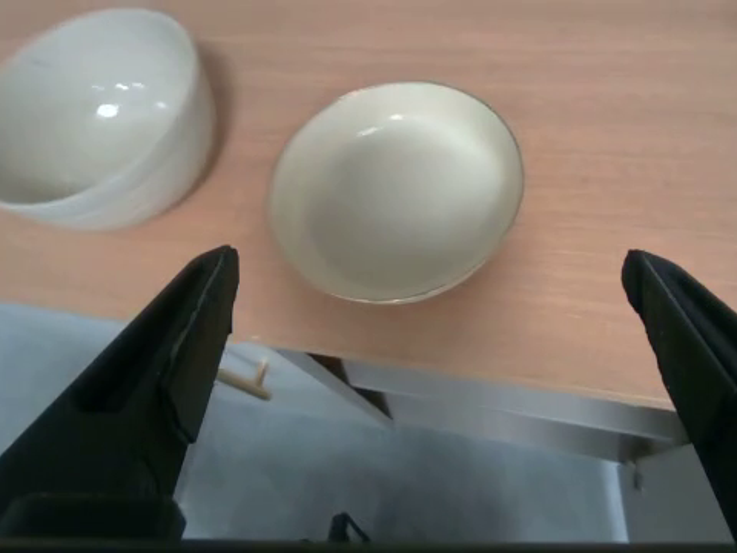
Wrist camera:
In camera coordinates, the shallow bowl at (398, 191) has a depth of 30 cm.
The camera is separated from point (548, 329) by 24 cm.
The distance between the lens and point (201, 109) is 30 cm.
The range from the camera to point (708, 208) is 25 cm.
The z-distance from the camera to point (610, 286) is 24 cm.
